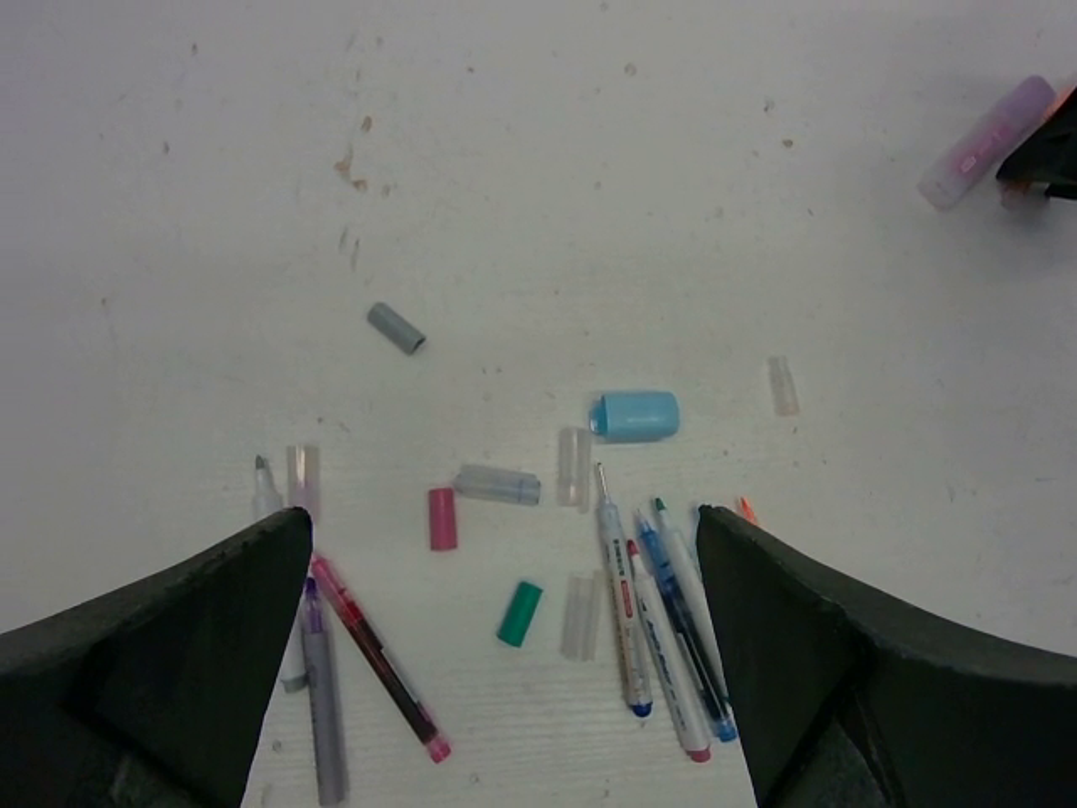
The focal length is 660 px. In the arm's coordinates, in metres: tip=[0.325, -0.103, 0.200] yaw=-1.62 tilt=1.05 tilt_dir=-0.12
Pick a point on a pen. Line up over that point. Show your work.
Pen: pixel (387, 672)
Where the gripper would land: (484, 533)
Offset right in the image ≈ -0.044 m
Offset up in the image ≈ -0.065 m
Image right, in the arm's axes = (cos(yaw), sin(yaw)) = (cos(-1.62), sin(-1.62)) = (-0.049, -0.999)
Image up, in the arm's axes = (-sin(yaw), cos(yaw)) = (0.999, -0.049)
Move = offset right × image right + offset up × image up = -0.044 × (-0.049, -0.999) + (-0.065) × (0.999, -0.049) = (-0.063, 0.047) m
New position = tip + move = (0.325, -0.103) + (-0.063, 0.047) = (0.262, -0.056) m
Length of the move = √((-0.063)² + 0.047²) = 0.079 m
Lined up to begin with (within 0.02 m)? 0.079 ≥ 0.02, so no
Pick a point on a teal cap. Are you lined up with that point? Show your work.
Teal cap: pixel (525, 598)
Where the gripper would land: (484, 533)
Offset right in the image ≈ 0.022 m
Offset up in the image ≈ -0.032 m
Image right, in the arm's axes = (cos(yaw), sin(yaw)) = (cos(-1.62), sin(-1.62)) = (-0.049, -0.999)
Image up, in the arm's axes = (-sin(yaw), cos(yaw)) = (0.999, -0.049)
Move = offset right × image right + offset up × image up = 0.022 × (-0.049, -0.999) + (-0.032) × (0.999, -0.049) = (-0.033, -0.020) m
New position = tip + move = (0.325, -0.103) + (-0.033, -0.020) = (0.292, -0.123) m
Length of the move = √((-0.033)² + (-0.020)²) = 0.039 m
Lined up (within 0.02 m)? 0.039 ≥ 0.02, so no
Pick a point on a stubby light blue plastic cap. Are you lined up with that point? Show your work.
Stubby light blue plastic cap: pixel (645, 416)
Where the gripper would land: (484, 533)
Offset right in the image ≈ 0.082 m
Offset up in the image ≈ 0.059 m
Image right, in the arm's axes = (cos(yaw), sin(yaw)) = (cos(-1.62), sin(-1.62)) = (-0.049, -0.999)
Image up, in the arm's axes = (-sin(yaw), cos(yaw)) = (0.999, -0.049)
Move = offset right × image right + offset up × image up = 0.082 × (-0.049, -0.999) + 0.059 × (0.999, -0.049) = (0.055, -0.085) m
New position = tip + move = (0.325, -0.103) + (0.055, -0.085) = (0.380, -0.188) m
Length of the move = √(0.055² + (-0.085)²) = 0.101 m
Lined up (within 0.02 m)? 0.101 ≥ 0.02, so no
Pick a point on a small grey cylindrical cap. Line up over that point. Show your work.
Small grey cylindrical cap: pixel (382, 318)
Where the gripper would land: (484, 533)
Offset right in the image ≈ -0.054 m
Offset up in the image ≈ 0.108 m
Image right, in the arm's axes = (cos(yaw), sin(yaw)) = (cos(-1.62), sin(-1.62)) = (-0.049, -0.999)
Image up, in the arm's axes = (-sin(yaw), cos(yaw)) = (0.999, -0.049)
Move = offset right × image right + offset up × image up = -0.054 × (-0.049, -0.999) + 0.108 × (0.999, -0.049) = (0.111, 0.049) m
New position = tip + move = (0.325, -0.103) + (0.111, 0.049) = (0.436, -0.054) m
Length of the move = √(0.111² + 0.049²) = 0.121 m
Lined up to begin with (within 0.02 m)? 0.121 ≥ 0.02, so no
